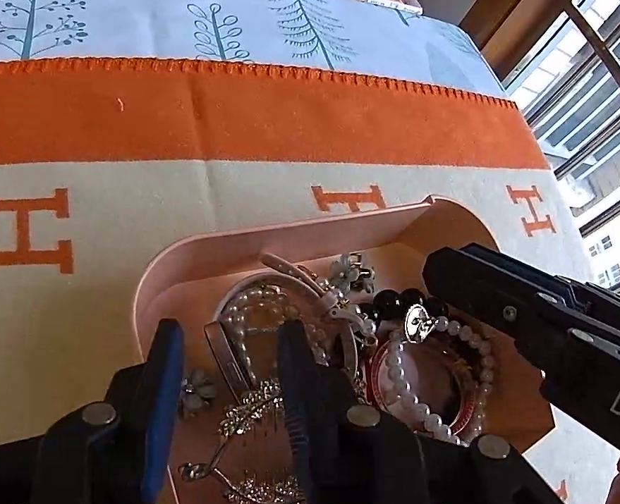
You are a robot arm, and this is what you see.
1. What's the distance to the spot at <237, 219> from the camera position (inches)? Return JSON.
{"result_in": 8.4}
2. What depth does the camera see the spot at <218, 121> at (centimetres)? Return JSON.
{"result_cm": 23.3}
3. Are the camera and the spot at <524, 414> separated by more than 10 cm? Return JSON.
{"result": true}
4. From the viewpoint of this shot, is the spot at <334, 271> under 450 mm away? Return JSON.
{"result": true}
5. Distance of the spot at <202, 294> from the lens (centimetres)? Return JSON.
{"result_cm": 18.8}
